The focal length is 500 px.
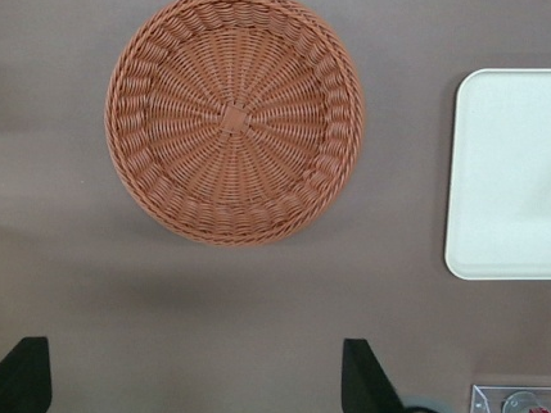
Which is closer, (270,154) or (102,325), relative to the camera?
(270,154)

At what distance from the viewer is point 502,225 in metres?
0.659

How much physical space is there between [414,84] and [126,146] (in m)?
0.355

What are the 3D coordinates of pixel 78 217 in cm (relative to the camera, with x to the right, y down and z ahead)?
(-25.5, 1.4, 63.0)

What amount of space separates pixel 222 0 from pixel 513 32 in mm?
350

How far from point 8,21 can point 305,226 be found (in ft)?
1.434

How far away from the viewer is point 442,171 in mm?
641

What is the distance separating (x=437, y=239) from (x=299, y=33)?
0.314 meters

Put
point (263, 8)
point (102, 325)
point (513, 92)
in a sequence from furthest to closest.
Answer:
point (102, 325) > point (513, 92) > point (263, 8)

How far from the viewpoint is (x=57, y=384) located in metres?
0.678

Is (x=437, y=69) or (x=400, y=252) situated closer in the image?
(x=437, y=69)

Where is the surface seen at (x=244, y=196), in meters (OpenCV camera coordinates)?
(-0.039, -0.012, 0.620)

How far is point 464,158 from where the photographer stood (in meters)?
0.638

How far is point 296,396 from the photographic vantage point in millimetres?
699

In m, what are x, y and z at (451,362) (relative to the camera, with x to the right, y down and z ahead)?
(0.236, 0.210, 0.698)

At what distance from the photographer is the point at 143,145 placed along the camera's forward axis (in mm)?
592

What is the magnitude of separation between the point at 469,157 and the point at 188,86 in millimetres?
359

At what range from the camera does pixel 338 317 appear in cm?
67.7

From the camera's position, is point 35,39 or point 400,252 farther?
point 400,252

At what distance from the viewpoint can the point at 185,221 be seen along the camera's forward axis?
59.3 cm

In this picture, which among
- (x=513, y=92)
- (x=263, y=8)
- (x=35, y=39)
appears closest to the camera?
(x=263, y=8)

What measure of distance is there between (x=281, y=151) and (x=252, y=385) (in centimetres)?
32.5

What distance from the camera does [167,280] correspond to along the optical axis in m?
0.654
